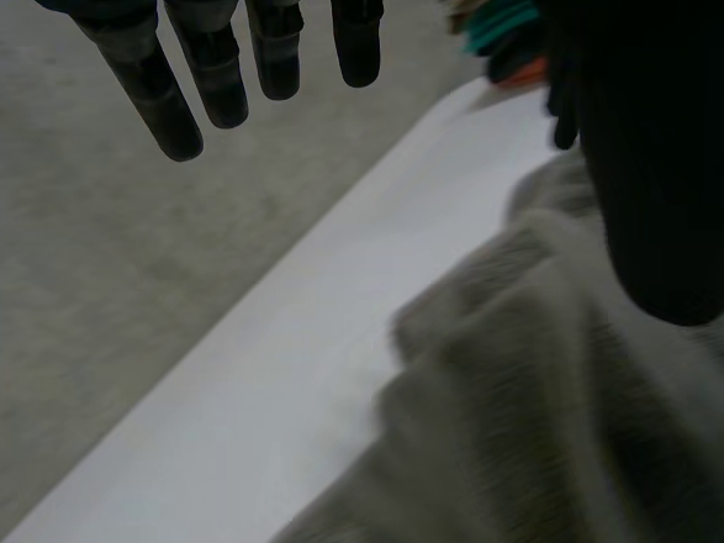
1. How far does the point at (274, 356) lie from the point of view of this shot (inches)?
18.2 in.
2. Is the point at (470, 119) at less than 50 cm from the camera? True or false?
False.
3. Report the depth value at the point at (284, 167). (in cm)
76.2 cm.
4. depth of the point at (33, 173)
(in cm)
58.6 cm.
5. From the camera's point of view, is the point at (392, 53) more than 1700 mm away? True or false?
False.
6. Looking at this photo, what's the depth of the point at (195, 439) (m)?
0.428 m.
